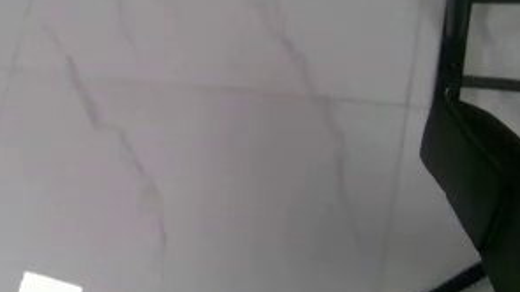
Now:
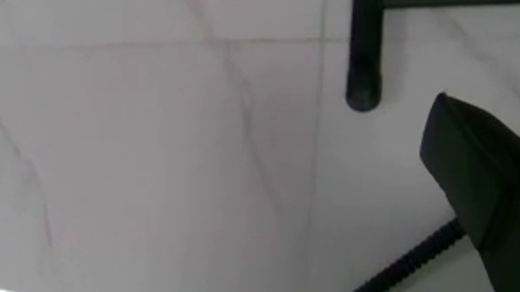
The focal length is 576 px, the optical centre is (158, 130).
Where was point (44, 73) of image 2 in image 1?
[167, 105]
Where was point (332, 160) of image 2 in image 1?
[408, 206]
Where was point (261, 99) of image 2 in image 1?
[352, 149]
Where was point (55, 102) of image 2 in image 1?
[175, 132]
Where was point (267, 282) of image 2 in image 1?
out of view
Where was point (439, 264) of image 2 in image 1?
out of view
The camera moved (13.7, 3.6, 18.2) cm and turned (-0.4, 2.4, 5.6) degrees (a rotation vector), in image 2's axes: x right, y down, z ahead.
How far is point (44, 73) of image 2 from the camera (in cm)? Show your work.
Match in image 1: (167, 105)
Lens distortion: small
Corrected for the turn = (167, 105) rotated by (0.4, -2.4, -5.6) degrees = (140, 101)
Disparity in x = 140 − 44 = 96 px
Pixels from centre = 140 − 158 = -18 px
Depth = (focal length × move right − pixels from centre × move ahead) ÷ disparity = (576 × 13.7 − (-18) × 18.2) ÷ 96 = (7891.2 − (-327.6)) ÷ 96 = 8218.8 ÷ 96 = 85.6 cm
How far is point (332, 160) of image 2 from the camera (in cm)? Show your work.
Match in image 1: (408, 206)
Lens distortion: small
Corrected for the turn = (408, 206) rotated by (0.4, -2.4, -5.6) degrees = (386, 178)
Disparity in x = 386 − 332 = 54 px
Pixels from centre = 386 − 158 = 228 px
Depth = (focal length × move right − pixels from centre × move ahead) ÷ disparity = (576 × 13.7 − 228 × 18.2) ÷ 54 = (7891.2 − 4149.6) ÷ 54 = 3741.6 ÷ 54 = 69.3 cm
